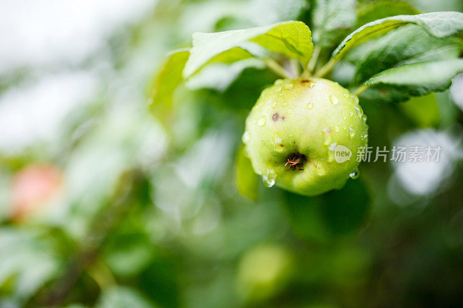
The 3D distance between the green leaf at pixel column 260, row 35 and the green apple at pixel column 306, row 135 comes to 53 mm.
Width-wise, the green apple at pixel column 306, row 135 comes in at 59 mm.
